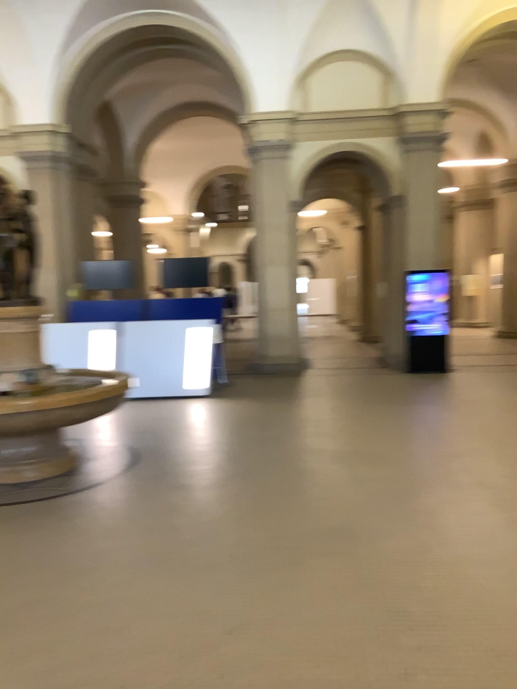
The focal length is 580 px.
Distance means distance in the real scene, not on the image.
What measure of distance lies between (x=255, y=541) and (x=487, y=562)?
135cm

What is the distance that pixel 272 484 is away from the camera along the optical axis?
4605 mm

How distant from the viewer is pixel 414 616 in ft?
8.99

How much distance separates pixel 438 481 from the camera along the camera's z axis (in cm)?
455

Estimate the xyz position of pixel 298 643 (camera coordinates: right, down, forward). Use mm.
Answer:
(185, 1366, 2570)

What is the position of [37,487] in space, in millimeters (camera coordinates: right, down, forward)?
(-1753, 1199, 4602)

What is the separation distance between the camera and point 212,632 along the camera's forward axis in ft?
8.76

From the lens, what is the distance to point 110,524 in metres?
3.91

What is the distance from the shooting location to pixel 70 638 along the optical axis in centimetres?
266

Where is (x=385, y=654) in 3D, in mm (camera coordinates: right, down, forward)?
(548, 1361, 2473)

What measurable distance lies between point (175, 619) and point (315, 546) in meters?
1.04

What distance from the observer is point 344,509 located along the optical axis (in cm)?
408

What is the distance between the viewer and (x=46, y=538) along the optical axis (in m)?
3.74

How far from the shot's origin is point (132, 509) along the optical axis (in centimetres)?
418
